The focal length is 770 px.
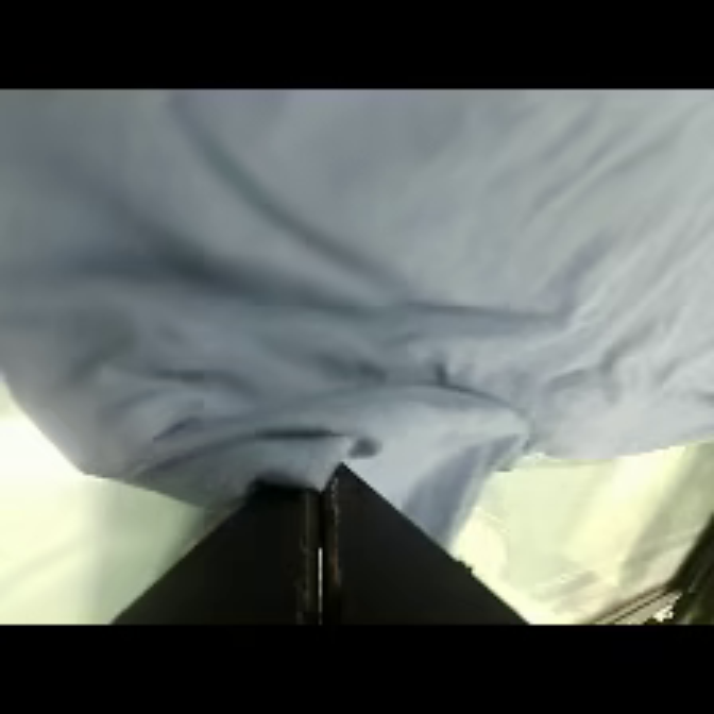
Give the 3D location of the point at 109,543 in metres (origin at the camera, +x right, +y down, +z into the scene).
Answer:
(-0.057, 0.044, 0.195)

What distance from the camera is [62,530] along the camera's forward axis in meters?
0.18

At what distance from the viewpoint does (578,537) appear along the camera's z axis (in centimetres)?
46.0

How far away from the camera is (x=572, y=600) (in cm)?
52.3

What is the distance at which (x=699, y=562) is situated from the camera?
0.74 metres

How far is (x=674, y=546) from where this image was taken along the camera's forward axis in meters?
0.65

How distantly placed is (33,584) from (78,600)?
0.053 feet

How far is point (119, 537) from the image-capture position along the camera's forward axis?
0.643 ft

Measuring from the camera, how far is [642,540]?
56.9 centimetres

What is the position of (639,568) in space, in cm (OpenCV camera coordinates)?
(24.2, 15.8, 60.5)

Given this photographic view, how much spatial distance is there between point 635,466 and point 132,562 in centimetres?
35.4

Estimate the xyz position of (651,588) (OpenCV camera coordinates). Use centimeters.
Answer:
(28.3, 19.4, 68.0)

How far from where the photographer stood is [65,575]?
0.625 feet

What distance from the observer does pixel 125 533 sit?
0.20 m
